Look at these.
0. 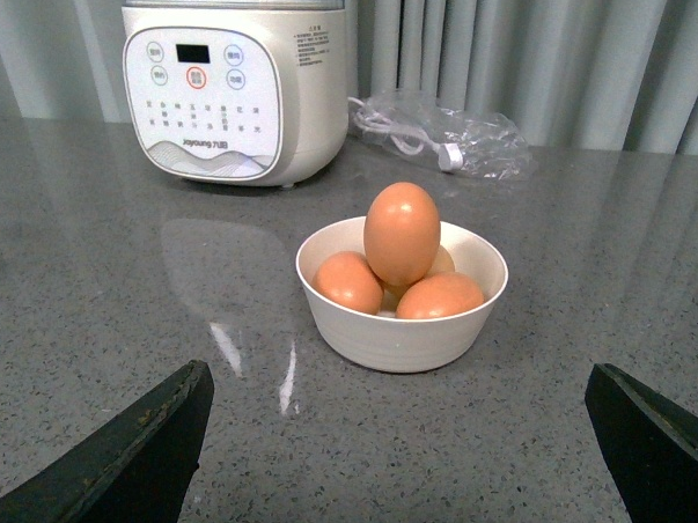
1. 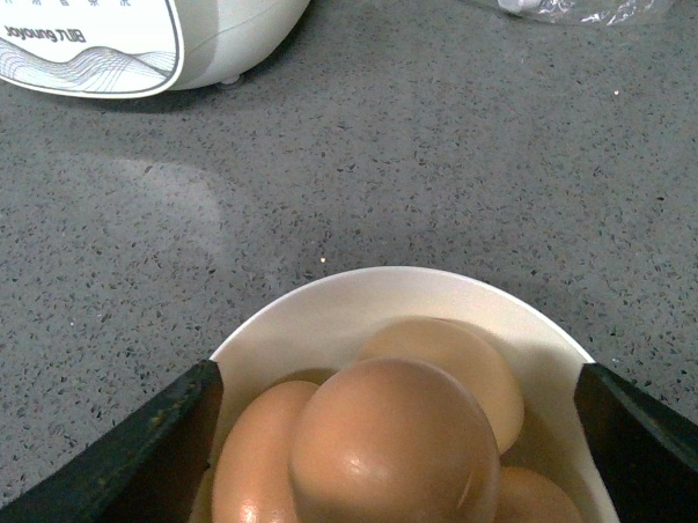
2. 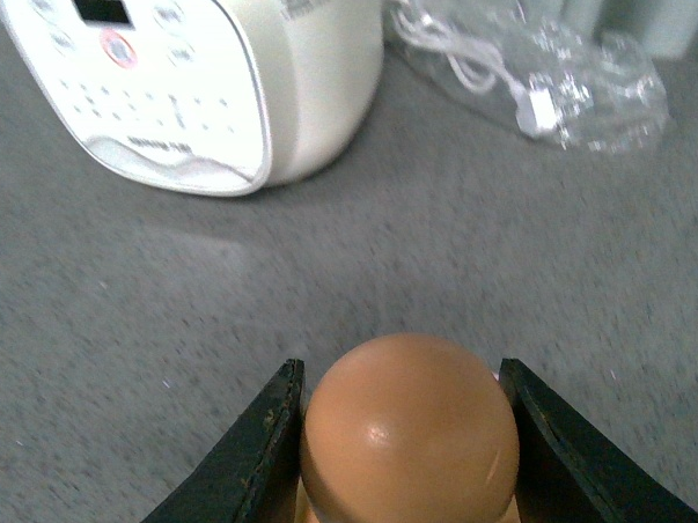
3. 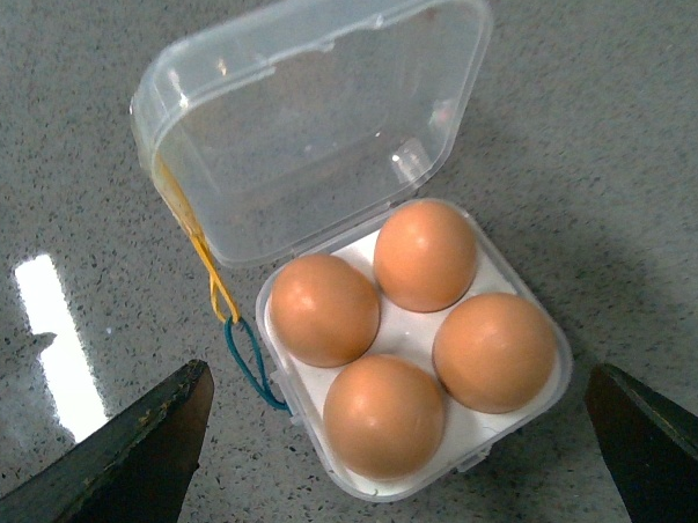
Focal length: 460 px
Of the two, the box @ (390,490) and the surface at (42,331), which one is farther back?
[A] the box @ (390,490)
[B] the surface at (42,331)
[B] the surface at (42,331)
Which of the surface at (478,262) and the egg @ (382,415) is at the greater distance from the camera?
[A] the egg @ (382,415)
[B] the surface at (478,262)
[B] the surface at (478,262)
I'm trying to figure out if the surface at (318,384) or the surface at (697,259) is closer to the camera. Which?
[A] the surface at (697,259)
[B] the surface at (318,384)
[B] the surface at (318,384)
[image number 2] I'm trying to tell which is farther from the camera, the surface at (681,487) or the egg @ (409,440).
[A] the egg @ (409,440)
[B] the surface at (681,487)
[B] the surface at (681,487)
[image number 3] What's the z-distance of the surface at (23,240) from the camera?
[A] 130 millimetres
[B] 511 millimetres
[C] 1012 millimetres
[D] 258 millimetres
[D] 258 millimetres
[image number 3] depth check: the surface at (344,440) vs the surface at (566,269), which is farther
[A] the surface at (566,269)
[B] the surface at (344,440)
[A] the surface at (566,269)
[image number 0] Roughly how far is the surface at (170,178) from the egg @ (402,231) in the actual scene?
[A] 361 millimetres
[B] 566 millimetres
[A] 361 millimetres
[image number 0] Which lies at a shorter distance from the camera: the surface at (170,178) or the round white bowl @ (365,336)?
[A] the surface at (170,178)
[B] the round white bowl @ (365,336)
[B] the round white bowl @ (365,336)
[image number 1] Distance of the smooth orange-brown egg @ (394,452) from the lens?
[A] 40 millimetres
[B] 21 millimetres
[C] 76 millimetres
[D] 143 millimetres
[C] 76 millimetres
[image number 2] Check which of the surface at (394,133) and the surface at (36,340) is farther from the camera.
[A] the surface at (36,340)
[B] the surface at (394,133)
[B] the surface at (394,133)
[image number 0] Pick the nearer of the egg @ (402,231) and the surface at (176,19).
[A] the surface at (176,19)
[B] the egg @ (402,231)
[B] the egg @ (402,231)
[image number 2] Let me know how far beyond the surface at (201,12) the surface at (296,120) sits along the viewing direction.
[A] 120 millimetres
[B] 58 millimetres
[B] 58 millimetres
